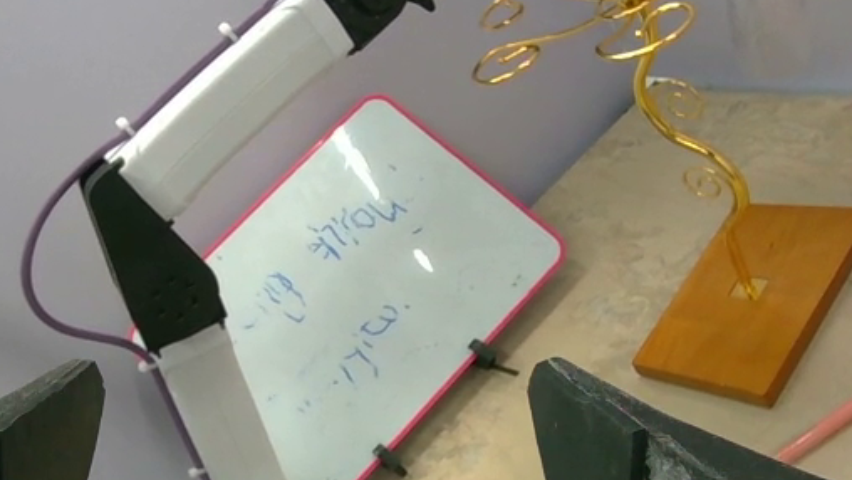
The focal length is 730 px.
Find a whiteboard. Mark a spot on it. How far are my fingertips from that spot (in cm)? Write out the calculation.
Where the fingertips would meet: at (314, 373), depth: about 15.0 cm
Whiteboard: at (384, 260), depth: about 81.0 cm
Forward = object depth - fingertip depth = 81.0 - 15.0 = 66.0 cm
Right of the fingertips: about 7.1 cm
Down from the fingertips: about -5.7 cm
Distance = sqrt(forward^2 + right^2 + down^2) = sqrt(66.0^2 + 7.1^2 + (-5.7)^2) = 66.6 cm
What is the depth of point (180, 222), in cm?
83.8
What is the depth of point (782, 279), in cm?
62.7
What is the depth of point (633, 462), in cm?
10.2
